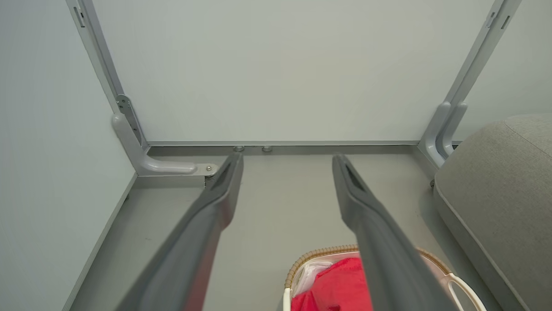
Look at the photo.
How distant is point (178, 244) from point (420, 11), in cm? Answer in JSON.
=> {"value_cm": 69.6}
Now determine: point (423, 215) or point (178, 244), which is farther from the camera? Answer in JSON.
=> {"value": "point (423, 215)"}
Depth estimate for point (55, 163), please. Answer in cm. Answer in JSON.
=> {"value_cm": 34.6}
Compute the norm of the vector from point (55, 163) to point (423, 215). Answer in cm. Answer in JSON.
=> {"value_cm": 84.8}
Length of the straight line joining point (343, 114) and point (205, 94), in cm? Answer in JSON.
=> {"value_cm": 41.0}
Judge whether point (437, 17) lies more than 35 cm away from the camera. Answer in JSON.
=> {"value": true}
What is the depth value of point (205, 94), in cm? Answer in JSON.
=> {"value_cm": 61.0}
